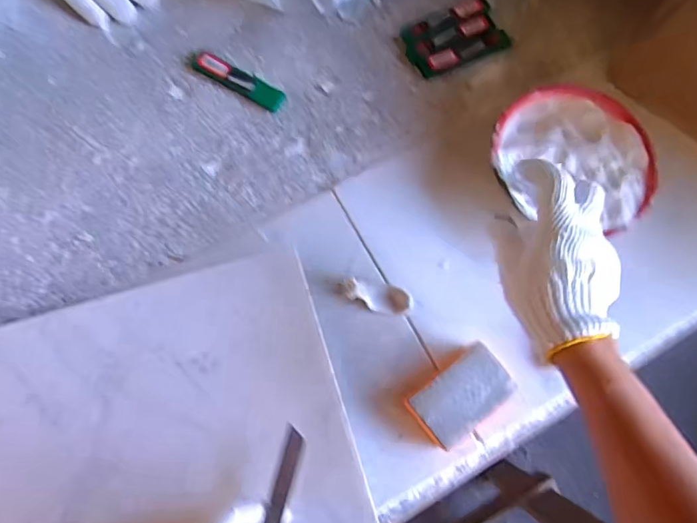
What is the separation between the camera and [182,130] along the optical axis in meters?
0.541

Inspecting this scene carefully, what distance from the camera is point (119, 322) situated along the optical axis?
0.447m

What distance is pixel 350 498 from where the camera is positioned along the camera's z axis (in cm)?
42.1

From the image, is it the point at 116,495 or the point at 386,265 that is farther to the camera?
the point at 386,265

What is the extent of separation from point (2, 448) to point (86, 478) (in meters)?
0.080

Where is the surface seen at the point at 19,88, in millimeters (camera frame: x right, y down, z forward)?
(-369, -193, 537)

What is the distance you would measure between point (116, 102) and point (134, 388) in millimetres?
322

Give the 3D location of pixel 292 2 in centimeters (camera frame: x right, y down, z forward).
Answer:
(-6.9, -31.0, 59.9)

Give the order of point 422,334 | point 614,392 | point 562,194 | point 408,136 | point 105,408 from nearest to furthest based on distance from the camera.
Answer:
1. point 614,392
2. point 562,194
3. point 105,408
4. point 422,334
5. point 408,136

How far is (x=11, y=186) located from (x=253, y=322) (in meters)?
0.302

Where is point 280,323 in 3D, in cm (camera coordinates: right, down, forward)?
(-6.5, 6.0, 45.4)

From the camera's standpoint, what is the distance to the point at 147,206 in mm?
509

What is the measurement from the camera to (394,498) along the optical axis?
449mm

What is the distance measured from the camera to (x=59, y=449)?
409mm

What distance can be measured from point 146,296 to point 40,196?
0.167 m

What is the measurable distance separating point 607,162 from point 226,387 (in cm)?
44.5

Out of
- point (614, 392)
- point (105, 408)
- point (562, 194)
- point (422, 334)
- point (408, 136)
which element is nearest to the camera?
point (614, 392)

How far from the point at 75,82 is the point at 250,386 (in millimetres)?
401

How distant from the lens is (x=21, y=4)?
563 mm

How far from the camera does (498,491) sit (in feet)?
3.585

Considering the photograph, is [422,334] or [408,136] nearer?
[422,334]

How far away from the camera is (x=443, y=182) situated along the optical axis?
54.9cm
